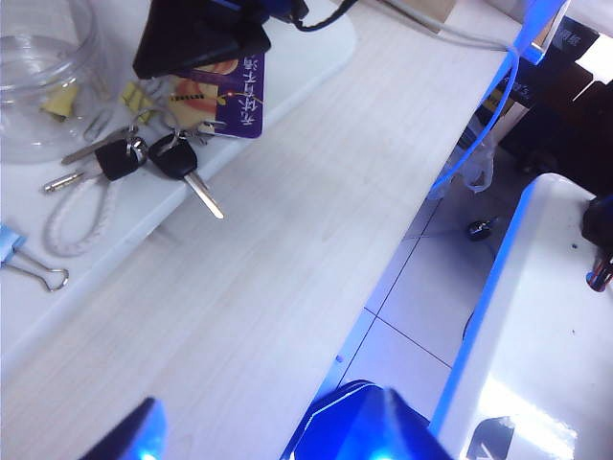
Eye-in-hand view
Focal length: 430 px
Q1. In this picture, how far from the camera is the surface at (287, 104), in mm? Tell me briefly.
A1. The surface at (287, 104) has a depth from the camera of 349 mm.

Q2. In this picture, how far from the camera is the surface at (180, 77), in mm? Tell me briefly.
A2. The surface at (180, 77) has a depth from the camera of 325 mm.

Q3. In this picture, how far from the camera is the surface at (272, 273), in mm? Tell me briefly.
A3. The surface at (272, 273) has a depth from the camera of 342 mm.

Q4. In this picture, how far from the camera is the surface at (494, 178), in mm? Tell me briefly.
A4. The surface at (494, 178) has a depth from the camera of 1487 mm.

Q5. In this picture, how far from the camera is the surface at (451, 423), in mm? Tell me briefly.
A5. The surface at (451, 423) has a depth from the camera of 315 mm.

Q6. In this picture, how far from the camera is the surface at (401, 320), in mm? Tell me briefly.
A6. The surface at (401, 320) has a depth from the camera of 1162 mm.

